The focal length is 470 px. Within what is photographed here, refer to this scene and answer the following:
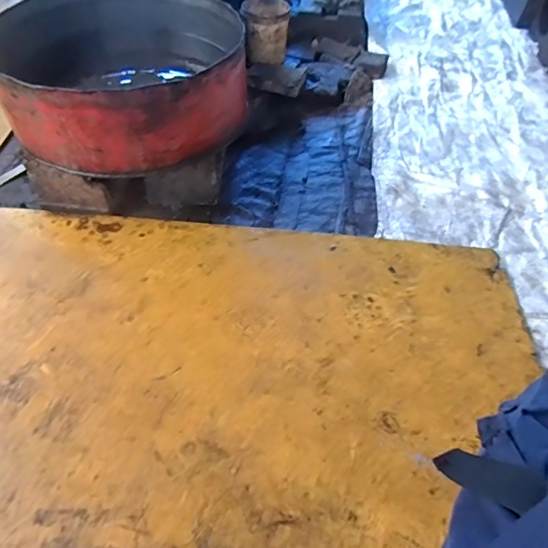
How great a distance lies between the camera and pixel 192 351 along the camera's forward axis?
0.942 m

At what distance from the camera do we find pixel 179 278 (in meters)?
1.053

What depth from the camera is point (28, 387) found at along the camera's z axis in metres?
0.881

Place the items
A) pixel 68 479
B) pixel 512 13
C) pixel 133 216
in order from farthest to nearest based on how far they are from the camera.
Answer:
pixel 512 13, pixel 133 216, pixel 68 479

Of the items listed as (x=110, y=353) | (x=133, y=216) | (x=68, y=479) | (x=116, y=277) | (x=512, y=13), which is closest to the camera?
(x=68, y=479)

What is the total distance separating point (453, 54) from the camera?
1.737m

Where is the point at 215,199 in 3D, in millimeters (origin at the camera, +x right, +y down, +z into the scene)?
(-149, -191, 1197)

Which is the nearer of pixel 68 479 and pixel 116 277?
pixel 68 479

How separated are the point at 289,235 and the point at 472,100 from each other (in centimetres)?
92.5

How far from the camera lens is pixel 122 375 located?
2.999 ft

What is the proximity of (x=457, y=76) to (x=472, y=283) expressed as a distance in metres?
0.969

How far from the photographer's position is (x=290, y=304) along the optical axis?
102.2 centimetres

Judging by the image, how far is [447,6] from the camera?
2.029 m

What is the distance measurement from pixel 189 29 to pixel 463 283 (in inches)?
37.28

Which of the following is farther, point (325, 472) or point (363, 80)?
point (363, 80)

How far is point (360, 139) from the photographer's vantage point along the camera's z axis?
4.623 feet

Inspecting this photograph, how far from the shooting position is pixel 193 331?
38.21 inches

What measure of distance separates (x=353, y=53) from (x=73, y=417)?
5.041 feet

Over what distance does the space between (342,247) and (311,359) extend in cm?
31.5

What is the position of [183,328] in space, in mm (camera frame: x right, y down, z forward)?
(-187, 112, 975)

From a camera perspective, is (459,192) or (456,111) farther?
(456,111)

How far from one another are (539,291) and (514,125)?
67.3cm

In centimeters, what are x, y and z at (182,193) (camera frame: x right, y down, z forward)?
(-23.0, -20.2, 117.9)
